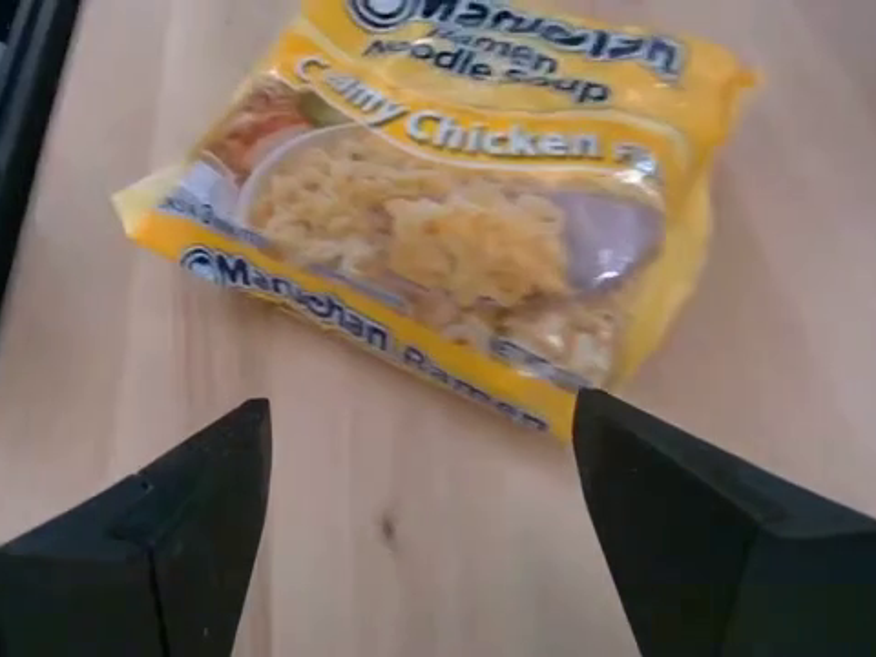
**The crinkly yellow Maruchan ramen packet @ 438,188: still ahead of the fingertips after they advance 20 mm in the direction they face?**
yes

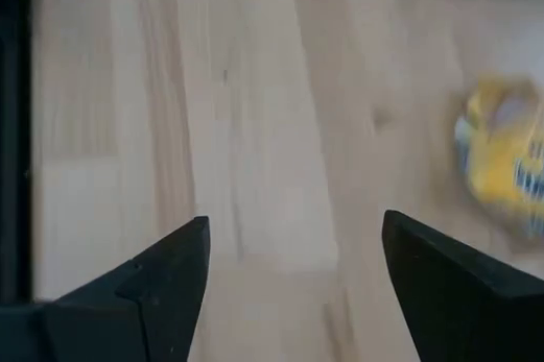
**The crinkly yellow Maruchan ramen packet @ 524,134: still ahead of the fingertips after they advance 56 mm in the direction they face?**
yes

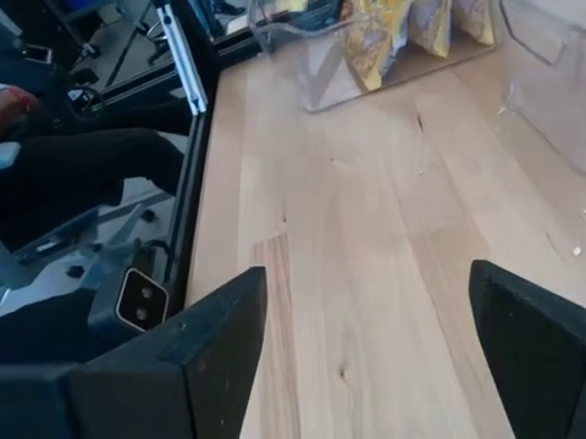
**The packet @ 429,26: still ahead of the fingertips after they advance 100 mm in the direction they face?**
yes

